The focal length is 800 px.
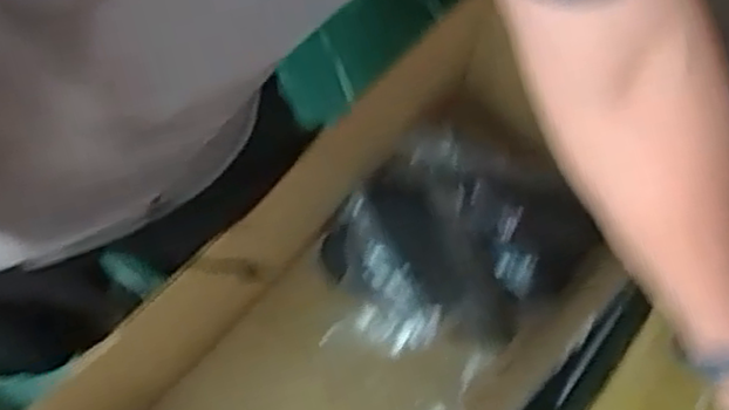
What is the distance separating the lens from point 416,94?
0.957 m

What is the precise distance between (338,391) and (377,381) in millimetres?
50

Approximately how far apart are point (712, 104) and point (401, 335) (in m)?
0.524

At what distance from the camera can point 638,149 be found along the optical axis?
1.343 feet

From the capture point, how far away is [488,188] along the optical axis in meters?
0.981

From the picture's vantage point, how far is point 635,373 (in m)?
0.640

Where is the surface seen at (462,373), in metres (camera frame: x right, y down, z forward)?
(0.112, 0.190, 0.900)

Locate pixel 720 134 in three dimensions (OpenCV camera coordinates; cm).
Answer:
(18.9, -3.7, 41.3)

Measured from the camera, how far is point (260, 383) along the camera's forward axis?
976 mm

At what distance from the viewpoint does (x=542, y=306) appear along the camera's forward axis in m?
1.036

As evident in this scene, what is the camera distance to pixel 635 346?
0.638 meters

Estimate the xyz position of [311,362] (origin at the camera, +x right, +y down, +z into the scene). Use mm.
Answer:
(-61, 187, 958)

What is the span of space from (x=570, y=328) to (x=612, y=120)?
0.637 metres

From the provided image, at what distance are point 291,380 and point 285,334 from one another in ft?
0.178

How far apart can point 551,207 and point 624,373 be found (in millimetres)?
426

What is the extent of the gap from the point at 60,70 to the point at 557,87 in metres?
0.230

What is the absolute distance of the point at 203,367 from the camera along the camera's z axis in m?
1.000

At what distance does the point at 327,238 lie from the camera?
971mm
